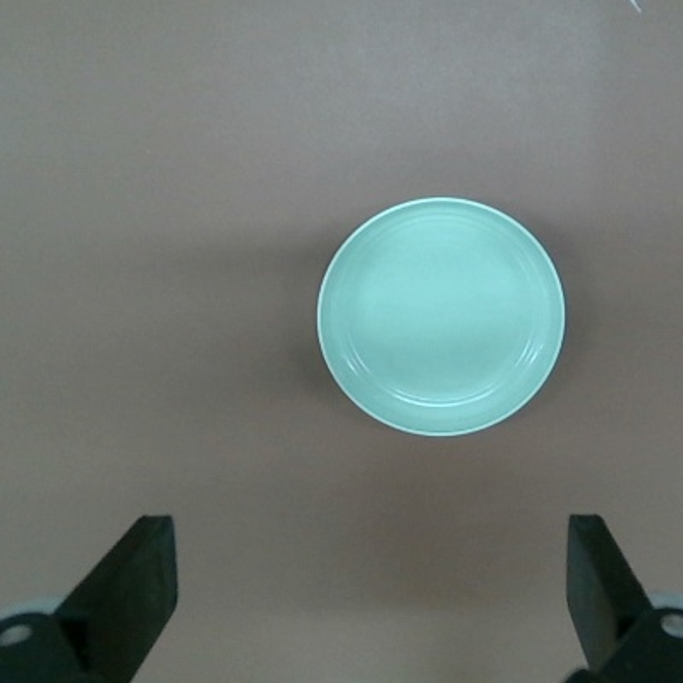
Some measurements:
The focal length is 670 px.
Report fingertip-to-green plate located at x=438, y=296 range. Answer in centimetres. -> The green plate lies roughly 38.8 cm from the fingertips.
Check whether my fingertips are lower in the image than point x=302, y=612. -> No.
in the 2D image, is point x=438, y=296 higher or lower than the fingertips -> Point x=438, y=296 is higher in the 2D image.
